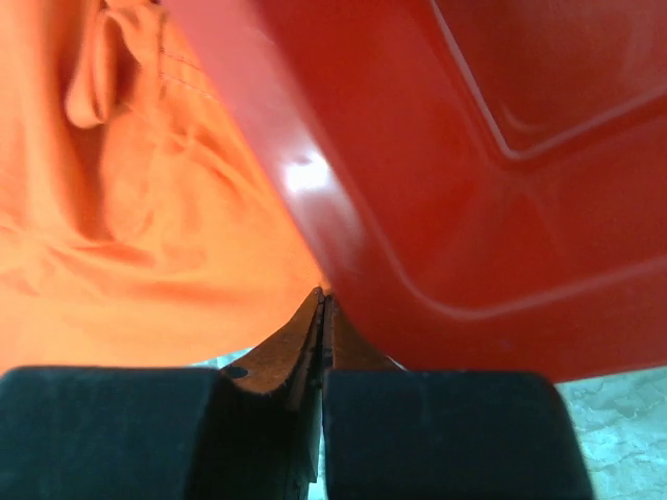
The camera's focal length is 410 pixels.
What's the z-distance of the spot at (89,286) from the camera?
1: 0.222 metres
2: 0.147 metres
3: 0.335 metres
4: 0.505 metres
1
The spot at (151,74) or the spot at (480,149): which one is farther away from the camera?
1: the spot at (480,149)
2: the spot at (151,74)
2
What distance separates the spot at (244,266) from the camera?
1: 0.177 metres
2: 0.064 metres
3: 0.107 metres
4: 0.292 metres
1
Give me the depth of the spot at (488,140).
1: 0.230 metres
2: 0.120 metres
2
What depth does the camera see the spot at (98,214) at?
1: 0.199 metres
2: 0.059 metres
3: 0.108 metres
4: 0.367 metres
1
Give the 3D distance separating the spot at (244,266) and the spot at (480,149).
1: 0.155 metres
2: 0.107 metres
2
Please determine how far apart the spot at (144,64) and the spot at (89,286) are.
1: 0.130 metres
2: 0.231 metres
1
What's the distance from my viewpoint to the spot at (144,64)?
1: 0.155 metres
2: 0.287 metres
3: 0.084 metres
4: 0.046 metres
1
